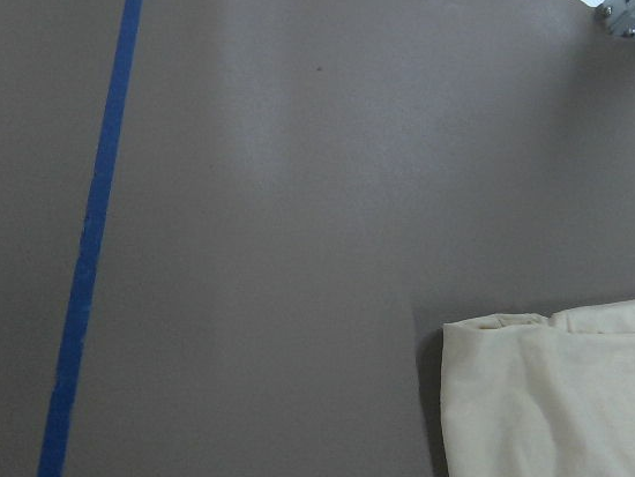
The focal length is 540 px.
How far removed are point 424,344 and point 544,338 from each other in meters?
0.075

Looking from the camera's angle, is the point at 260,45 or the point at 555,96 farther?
the point at 555,96

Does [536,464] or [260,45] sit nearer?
[536,464]

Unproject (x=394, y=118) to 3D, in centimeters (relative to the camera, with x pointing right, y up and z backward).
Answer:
(5.1, 7.9, -35.2)

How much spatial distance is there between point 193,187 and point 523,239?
210 millimetres

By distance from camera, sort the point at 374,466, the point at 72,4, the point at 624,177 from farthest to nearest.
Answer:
the point at 624,177 > the point at 72,4 > the point at 374,466

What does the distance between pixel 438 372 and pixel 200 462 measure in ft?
0.439

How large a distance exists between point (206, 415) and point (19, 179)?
15.2cm

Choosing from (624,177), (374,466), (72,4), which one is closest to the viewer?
(374,466)

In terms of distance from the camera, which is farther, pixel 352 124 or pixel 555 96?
pixel 555 96

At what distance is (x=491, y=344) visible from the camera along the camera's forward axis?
11.97 inches

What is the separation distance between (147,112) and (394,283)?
172 millimetres

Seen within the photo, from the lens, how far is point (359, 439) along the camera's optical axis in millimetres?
274

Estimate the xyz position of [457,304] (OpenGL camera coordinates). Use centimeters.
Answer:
(8.3, -3.9, -31.7)

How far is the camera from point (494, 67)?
15.47 inches

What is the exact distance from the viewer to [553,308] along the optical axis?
1.096 feet

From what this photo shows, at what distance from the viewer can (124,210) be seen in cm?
28.4

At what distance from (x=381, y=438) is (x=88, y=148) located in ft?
0.715

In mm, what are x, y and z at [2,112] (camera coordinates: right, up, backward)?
(-166, 66, -285)

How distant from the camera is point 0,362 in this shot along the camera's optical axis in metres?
0.245

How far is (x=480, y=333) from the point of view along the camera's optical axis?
304 millimetres

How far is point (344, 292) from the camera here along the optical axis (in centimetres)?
30.0

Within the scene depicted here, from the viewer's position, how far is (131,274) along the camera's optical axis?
27.3 centimetres
